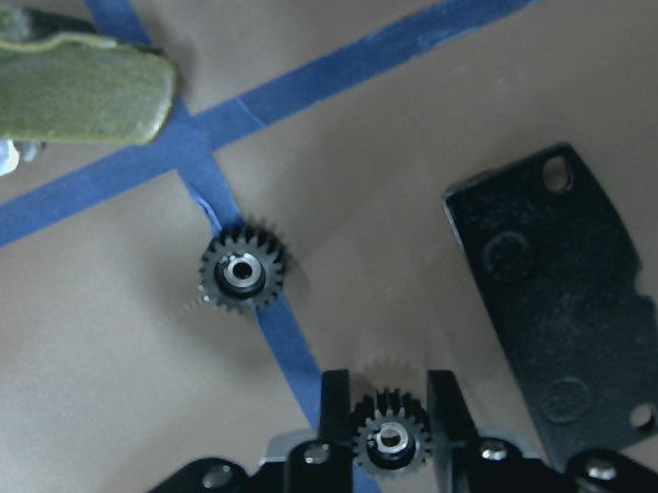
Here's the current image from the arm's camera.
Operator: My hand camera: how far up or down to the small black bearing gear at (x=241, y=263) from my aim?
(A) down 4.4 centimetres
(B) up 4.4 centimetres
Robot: (B) up 4.4 centimetres
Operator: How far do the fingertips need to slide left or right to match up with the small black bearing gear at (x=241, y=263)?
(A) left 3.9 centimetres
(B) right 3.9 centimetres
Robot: (A) left 3.9 centimetres
